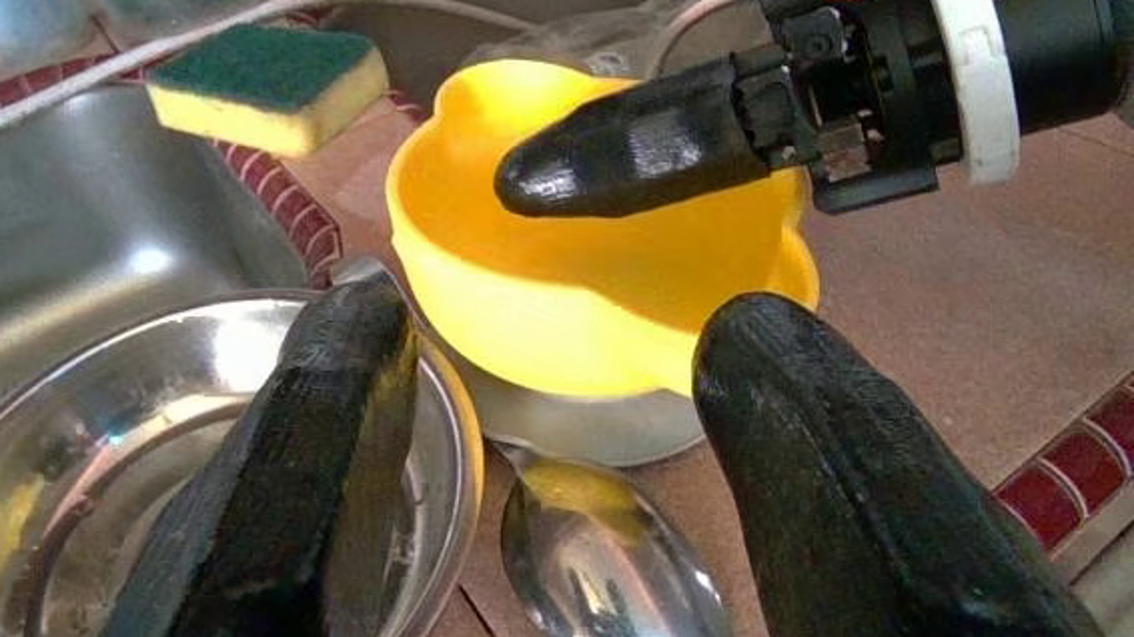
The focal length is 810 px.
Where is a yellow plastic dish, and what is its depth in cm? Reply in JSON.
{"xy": [565, 305], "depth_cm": 18.4}
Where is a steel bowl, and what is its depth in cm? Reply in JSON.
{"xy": [5, 563], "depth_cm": 21.7}
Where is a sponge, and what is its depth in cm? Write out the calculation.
Location: (273, 89)
Opposite edges: (146, 80), (374, 98)
Span in pixels = sqrt((374 - 146)^2 + (98 - 80)^2) = 229 px
Physical span: about 11.1 cm
Depth = focal length * physical span / span in pixels = 810 * 11.1 / 229 = 39.3 cm
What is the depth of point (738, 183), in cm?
19.1
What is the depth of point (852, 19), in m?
0.18
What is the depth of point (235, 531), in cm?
6.2
